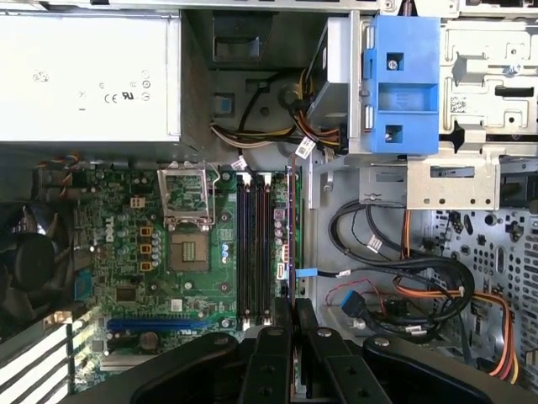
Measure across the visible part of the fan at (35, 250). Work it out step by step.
Physical span ~ 8.9 cm
Edges: (35, 203), (35, 319)
Span in pixels = 319 - 203 = 116 px
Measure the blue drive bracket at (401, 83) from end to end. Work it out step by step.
Physical span ~ 8.1 cm
Edges: (400, 153), (402, 17)
Span in pixels = sqrt((402 - 400)**2 + (153 - 17)**2) = 136 px
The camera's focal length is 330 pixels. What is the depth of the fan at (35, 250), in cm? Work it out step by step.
Distance from the camera = focal length * physical span / span in pixels = 330 * 8.9 / 116 = 25.3 cm
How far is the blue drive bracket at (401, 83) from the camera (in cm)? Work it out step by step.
Distance from the camera = focal length * physical span / span in pixels = 330 * 8.1 / 136 = 19.7 cm
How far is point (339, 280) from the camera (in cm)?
36.7
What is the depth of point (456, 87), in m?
0.208
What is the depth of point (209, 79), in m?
0.326
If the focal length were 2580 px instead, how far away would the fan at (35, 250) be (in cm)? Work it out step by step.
Distance from the camera = focal length * physical span / span in pixels = 2580 * 8.9 / 116 = 197.9 cm
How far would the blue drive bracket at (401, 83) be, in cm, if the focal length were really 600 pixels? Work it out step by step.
Distance from the camera = focal length * physical span / span in pixels = 600 * 8.1 / 136 = 35.7 cm
